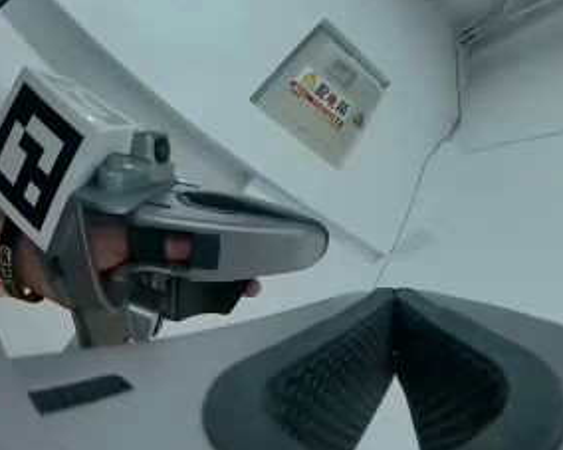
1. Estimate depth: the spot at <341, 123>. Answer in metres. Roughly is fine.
The spot at <341, 123> has a depth from the camera of 1.27 m.
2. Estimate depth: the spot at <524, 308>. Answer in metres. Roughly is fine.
The spot at <524, 308> has a depth from the camera of 0.76 m.
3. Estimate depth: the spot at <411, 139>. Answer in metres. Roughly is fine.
The spot at <411, 139> has a depth from the camera of 1.37 m.
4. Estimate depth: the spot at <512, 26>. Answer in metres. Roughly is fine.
The spot at <512, 26> has a depth from the camera of 1.18 m.
